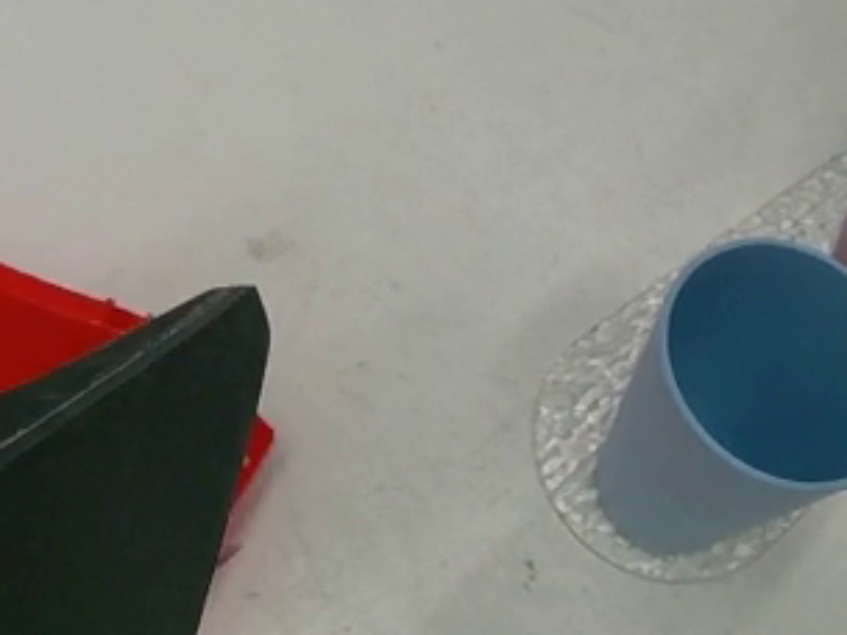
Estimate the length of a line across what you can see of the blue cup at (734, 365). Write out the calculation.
Real size ≈ 10.0 cm
Edges: (726, 536), (740, 244)
Size in the image = √((740 - 726)² + (536 - 244)²) = 292 px
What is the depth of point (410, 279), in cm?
47.5
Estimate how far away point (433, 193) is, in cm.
50.0
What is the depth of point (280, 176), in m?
0.484
